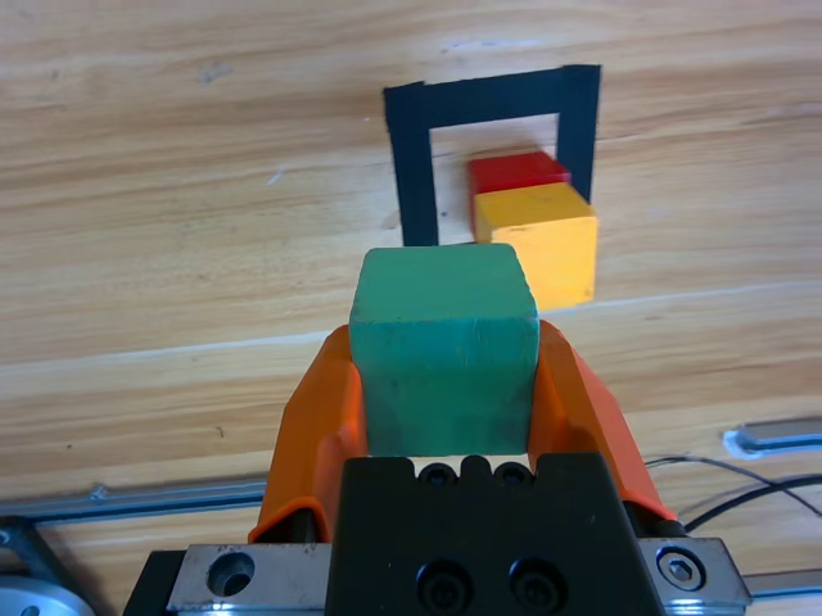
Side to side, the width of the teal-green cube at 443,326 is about 1.6 inches.
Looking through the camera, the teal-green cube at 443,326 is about 4.4 inches away.
